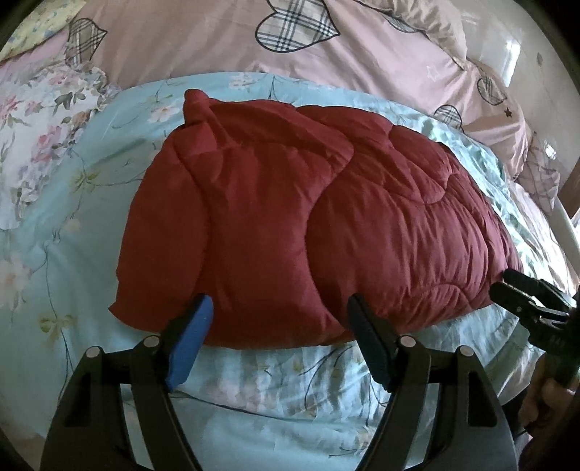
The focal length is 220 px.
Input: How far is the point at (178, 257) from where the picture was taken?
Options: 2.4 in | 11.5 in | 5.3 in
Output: 5.3 in
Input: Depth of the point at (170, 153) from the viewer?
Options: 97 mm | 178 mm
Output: 178 mm
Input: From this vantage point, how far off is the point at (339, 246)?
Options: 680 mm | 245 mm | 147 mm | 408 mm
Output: 147 mm
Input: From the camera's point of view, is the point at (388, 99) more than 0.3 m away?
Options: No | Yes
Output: Yes
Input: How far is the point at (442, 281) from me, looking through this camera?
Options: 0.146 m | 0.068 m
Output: 0.146 m
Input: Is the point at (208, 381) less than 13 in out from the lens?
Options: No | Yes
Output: Yes
